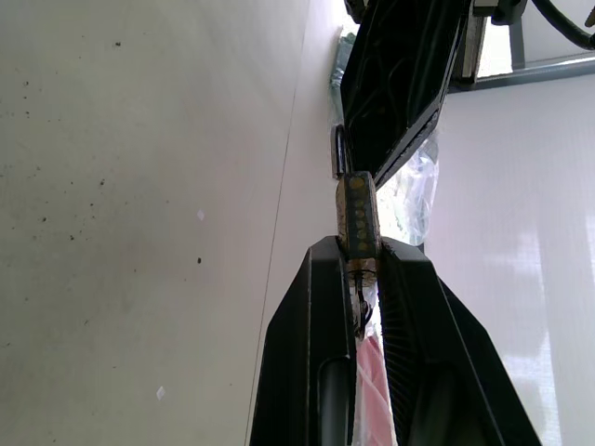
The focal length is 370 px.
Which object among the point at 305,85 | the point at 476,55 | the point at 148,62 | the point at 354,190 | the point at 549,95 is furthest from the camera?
the point at 549,95

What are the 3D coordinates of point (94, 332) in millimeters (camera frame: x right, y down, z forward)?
(-80, 44, 146)

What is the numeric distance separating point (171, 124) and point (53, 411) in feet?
0.458

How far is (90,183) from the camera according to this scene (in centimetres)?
14.7

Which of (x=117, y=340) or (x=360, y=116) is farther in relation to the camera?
(x=117, y=340)

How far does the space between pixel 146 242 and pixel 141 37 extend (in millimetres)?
100

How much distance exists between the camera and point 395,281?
2.90 inches

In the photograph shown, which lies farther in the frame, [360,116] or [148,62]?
[148,62]

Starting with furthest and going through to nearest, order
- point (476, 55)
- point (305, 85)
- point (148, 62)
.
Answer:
point (305, 85)
point (148, 62)
point (476, 55)

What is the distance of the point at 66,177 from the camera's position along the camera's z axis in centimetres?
13.7

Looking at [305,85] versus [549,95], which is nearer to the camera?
[305,85]

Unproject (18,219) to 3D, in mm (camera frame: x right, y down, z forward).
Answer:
(-93, -2, 121)

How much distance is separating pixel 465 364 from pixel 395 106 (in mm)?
70

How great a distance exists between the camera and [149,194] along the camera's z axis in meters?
0.179

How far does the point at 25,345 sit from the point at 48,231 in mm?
39

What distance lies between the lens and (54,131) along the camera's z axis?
0.134m

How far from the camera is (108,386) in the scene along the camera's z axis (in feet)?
0.494

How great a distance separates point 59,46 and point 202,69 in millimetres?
98

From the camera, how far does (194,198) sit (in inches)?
8.37

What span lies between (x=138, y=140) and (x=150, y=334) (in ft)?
0.306

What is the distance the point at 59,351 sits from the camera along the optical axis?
5.20 inches

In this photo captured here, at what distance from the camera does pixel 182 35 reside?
20.6 centimetres

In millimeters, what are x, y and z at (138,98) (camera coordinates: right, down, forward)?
(-75, -61, 175)
